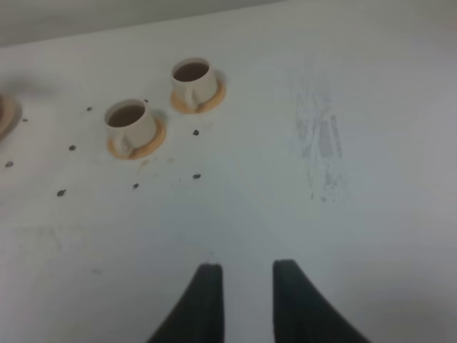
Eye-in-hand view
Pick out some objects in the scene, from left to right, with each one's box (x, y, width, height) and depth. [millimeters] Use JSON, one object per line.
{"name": "white cup", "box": [104, 99, 52, 57], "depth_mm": 494}
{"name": "round wooden coaster", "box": [107, 117, 59, 43], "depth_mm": 538}
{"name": "round wooden coaster", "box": [170, 80, 56, 34], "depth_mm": 567}
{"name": "white cup", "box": [172, 58, 46, 52], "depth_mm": 522}

